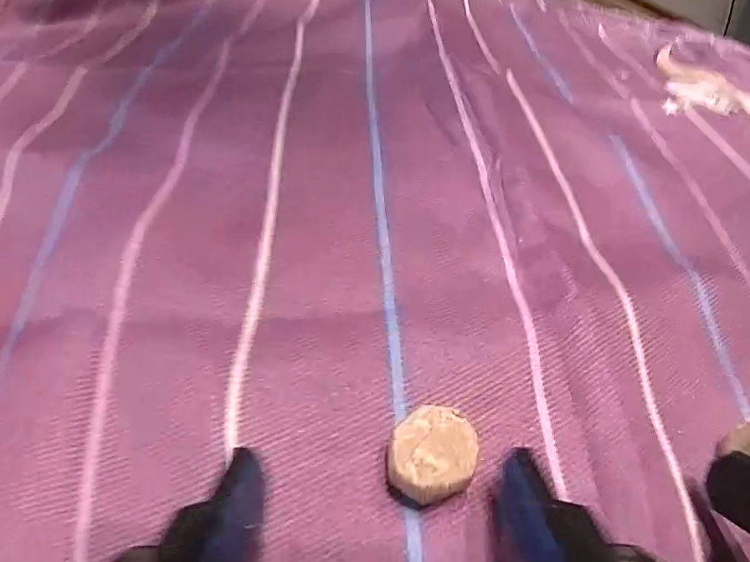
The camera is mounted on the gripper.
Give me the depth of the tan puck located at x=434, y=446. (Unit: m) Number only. 0.12
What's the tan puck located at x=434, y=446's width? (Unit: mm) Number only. 21
